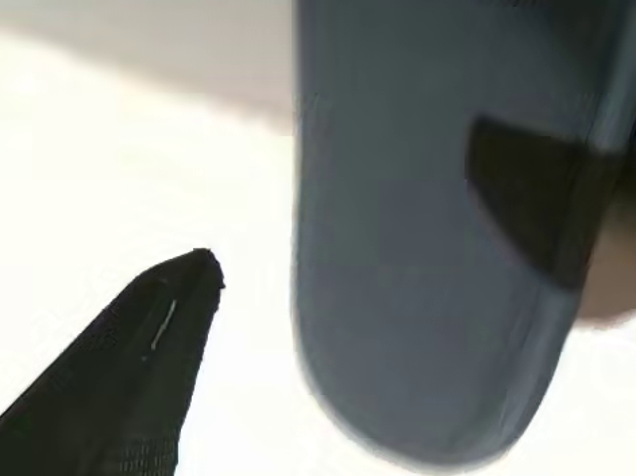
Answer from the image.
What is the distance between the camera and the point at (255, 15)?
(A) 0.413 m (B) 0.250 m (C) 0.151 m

B

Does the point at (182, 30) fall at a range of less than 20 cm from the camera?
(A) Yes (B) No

B

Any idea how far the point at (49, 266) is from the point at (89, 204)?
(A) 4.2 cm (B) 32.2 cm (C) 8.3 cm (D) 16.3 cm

A

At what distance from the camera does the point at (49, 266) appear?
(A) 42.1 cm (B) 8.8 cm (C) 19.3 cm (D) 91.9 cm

A

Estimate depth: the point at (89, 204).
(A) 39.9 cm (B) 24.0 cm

A

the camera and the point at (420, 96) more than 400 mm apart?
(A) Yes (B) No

B

